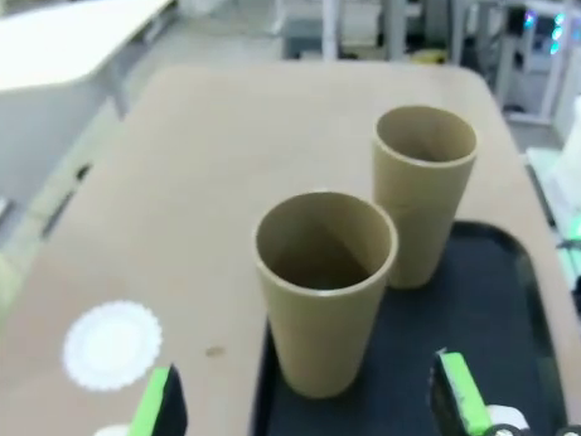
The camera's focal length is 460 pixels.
Depth reading at the point at (314, 255)?
Answer:
The estimated depth of the point at (314, 255) from the camera is 33 cm.
What's the camera's distance to the point at (121, 23)?
Answer:
The distance between the camera and the point at (121, 23) comes out to 109 cm.
How far is the point at (487, 311) located from the point at (38, 190)?
Answer:
As the crow flies, the point at (487, 311) to the point at (38, 190) is 216 cm.
I need to know if the point at (145, 173) is closer than 40 cm to the camera. Reply YES or NO.
Answer:
NO.
please estimate depth for the point at (446, 231)
Answer:
The distance between the camera and the point at (446, 231) comes out to 38 cm.
Between the point at (446, 231) and the point at (121, 23), how far is it?
Answer:
The estimated distance from the point at (446, 231) to the point at (121, 23) is 105 cm.
Q: distance between the point at (314, 255) and the point at (145, 173)?
Answer:
The real-world distance between the point at (314, 255) and the point at (145, 173) is approximately 34 cm.
Find the depth of the point at (487, 311).
Answer:
In camera coordinates, the point at (487, 311) has a depth of 41 cm.
